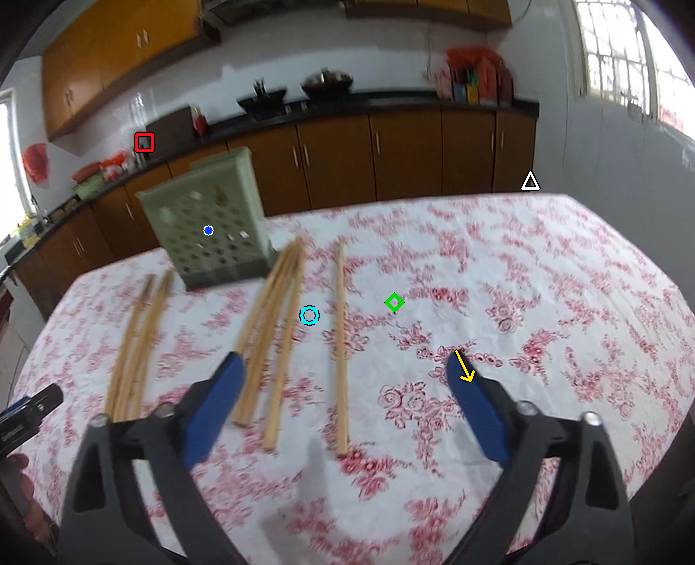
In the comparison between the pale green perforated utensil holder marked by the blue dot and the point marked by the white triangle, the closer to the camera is the pale green perforated utensil holder marked by the blue dot.
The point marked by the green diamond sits 25.1 cm from the camera.
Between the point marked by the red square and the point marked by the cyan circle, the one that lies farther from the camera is the point marked by the red square.
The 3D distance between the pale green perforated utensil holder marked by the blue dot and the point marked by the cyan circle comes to 14.5 cm.
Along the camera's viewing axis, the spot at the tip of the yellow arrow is 9.0 cm out.
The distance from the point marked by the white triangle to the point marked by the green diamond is 189.4 cm.
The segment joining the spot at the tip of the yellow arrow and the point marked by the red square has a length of 233.9 cm.
